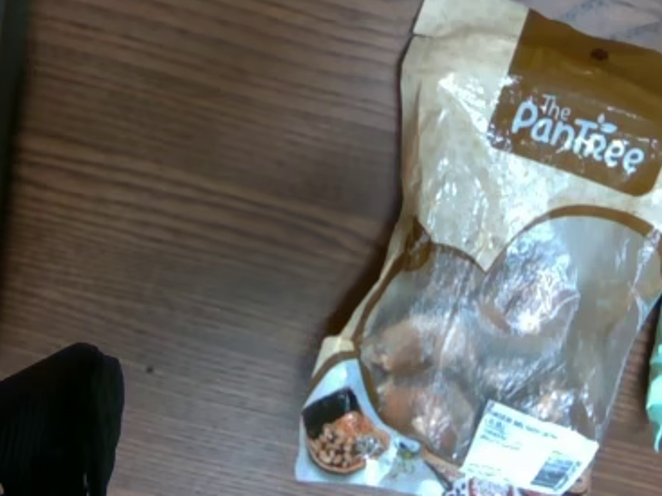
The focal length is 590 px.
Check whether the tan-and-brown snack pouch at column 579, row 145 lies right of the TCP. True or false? true
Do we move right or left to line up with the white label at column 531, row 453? right
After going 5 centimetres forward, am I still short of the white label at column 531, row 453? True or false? true
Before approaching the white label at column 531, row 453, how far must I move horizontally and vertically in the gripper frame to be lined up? right by 2.3 inches and down by 5.7 inches
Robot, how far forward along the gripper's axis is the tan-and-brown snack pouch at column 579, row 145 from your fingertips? approx. 5.6 inches
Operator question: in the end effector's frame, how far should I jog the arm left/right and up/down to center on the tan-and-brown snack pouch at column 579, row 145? right by 2.9 inches and down by 0.8 inches
